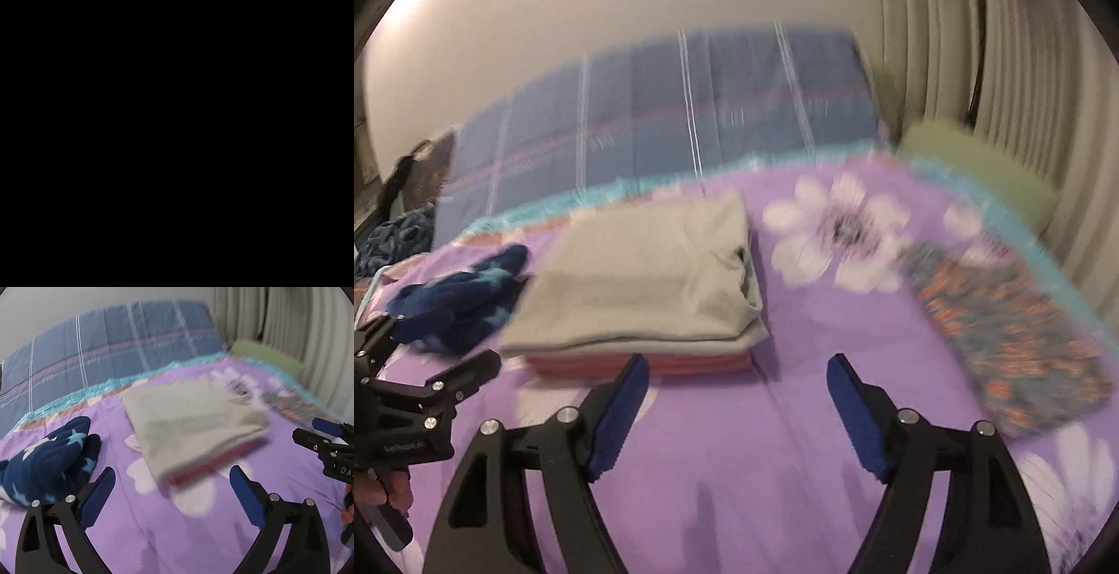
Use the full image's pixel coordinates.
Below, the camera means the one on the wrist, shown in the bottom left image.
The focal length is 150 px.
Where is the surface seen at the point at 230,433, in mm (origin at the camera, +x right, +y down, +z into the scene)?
(85, 5, 220)

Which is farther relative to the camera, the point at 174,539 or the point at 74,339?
the point at 74,339

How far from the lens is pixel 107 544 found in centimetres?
12.6

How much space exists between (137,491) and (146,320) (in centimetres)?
88.0

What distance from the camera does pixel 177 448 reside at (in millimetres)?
194

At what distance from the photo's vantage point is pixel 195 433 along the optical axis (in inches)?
8.70

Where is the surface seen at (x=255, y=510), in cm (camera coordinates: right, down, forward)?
(4.6, 4.7, 6.7)

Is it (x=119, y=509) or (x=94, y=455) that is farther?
(x=94, y=455)

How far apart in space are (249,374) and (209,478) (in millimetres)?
544

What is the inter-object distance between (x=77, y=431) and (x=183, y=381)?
0.963 ft

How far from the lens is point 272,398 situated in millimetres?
435

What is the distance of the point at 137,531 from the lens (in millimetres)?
143

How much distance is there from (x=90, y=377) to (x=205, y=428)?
60.3 cm

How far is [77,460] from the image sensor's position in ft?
0.690

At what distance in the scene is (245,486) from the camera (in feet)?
0.280

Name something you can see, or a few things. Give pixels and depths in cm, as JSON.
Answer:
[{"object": "blue checked bedding", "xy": [108, 351], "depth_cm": 59.7}]

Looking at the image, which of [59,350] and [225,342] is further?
[225,342]

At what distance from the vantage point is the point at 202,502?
0.567 ft
